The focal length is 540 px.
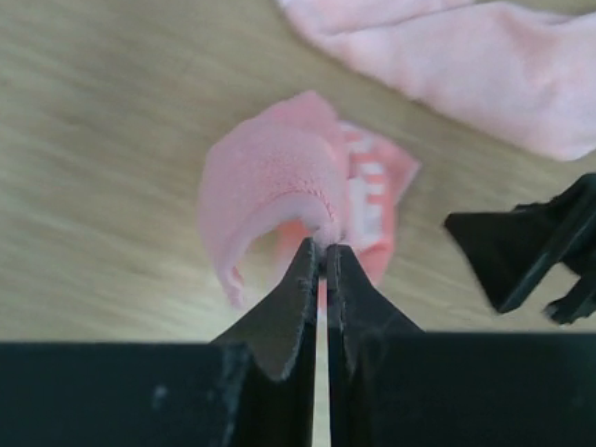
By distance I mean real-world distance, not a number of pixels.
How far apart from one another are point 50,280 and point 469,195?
37.1 cm

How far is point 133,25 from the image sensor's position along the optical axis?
44.7 centimetres

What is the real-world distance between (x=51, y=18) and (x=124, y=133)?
0.106 metres

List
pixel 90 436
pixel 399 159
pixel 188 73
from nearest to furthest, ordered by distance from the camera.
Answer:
pixel 90 436 → pixel 188 73 → pixel 399 159

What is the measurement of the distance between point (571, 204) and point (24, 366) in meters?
0.289

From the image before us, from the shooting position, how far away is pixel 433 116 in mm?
505

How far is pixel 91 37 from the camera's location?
1.444ft

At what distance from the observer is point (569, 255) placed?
289mm

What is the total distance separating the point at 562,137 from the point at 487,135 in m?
0.075

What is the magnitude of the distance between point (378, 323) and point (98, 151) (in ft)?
1.299

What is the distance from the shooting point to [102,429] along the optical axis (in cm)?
3.2

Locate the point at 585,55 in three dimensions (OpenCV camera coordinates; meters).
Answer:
(0.293, -0.170, 0.518)

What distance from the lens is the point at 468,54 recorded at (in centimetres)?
49.3

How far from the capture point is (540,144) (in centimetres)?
51.0

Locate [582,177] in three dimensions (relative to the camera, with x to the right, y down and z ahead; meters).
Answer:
(0.146, -0.023, 0.265)

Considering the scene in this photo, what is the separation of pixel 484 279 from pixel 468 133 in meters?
0.224

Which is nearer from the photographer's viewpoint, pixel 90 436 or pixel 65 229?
pixel 90 436

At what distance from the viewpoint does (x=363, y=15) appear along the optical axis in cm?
48.0

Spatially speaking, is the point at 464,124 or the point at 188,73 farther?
the point at 464,124

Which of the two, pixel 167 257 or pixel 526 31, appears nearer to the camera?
pixel 167 257

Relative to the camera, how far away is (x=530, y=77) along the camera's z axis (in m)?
0.515

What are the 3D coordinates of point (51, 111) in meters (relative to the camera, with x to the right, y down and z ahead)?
(-0.192, -0.089, 0.433)

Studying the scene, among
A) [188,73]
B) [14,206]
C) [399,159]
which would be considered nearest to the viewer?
[14,206]
